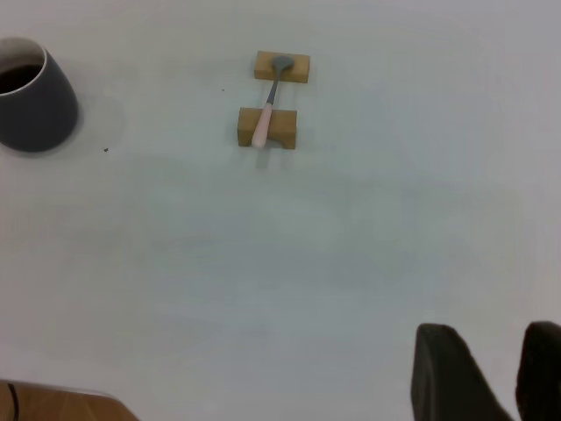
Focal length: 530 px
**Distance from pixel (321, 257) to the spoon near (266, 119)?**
around 15.0 centimeters

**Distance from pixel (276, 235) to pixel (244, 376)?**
around 13.3 centimeters

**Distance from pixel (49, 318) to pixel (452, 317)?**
around 35.1 centimeters

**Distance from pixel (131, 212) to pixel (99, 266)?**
around 6.0 centimeters

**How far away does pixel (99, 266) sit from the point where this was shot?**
around 49.1 centimeters

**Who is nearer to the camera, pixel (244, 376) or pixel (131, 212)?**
pixel (244, 376)

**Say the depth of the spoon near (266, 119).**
around 53.5 centimeters

